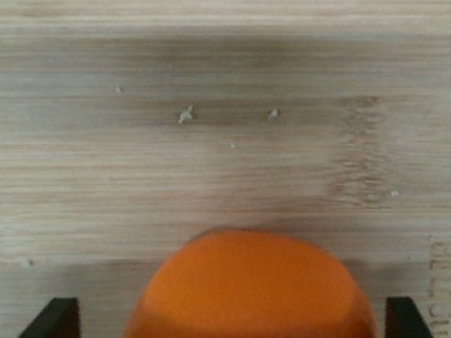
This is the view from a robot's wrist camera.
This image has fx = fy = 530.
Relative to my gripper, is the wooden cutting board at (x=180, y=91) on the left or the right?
left

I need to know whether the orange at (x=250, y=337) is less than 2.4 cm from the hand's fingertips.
no

